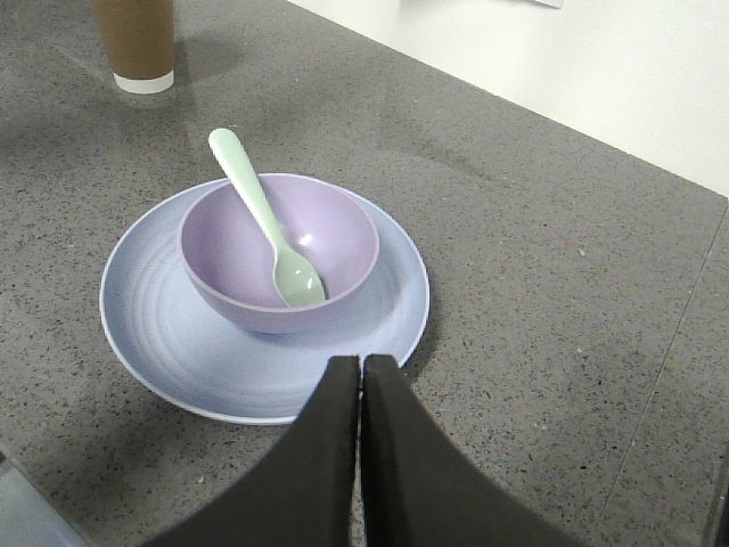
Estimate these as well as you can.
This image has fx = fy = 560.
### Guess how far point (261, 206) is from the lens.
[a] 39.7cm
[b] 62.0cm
a

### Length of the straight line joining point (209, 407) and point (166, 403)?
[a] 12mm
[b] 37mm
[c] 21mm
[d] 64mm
b

